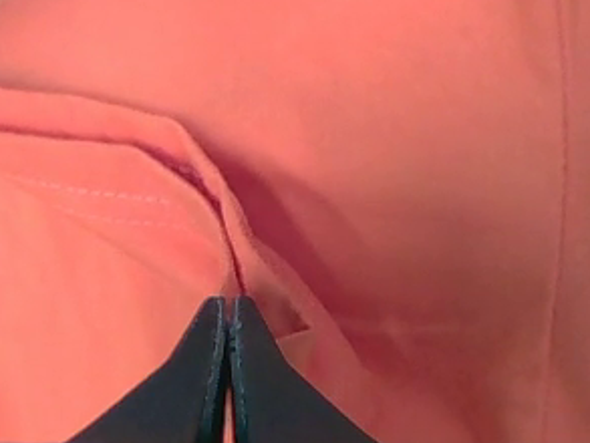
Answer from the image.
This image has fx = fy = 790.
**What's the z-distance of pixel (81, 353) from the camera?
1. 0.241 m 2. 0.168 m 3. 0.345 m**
1

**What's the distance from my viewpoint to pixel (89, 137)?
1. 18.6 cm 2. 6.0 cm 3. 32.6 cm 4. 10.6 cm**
1

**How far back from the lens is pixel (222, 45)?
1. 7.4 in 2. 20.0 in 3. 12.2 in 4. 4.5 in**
1

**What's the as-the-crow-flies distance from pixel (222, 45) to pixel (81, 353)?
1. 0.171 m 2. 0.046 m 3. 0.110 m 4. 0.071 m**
3

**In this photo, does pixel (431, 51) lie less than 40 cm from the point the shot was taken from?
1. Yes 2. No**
1

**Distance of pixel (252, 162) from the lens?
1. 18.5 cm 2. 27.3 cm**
1

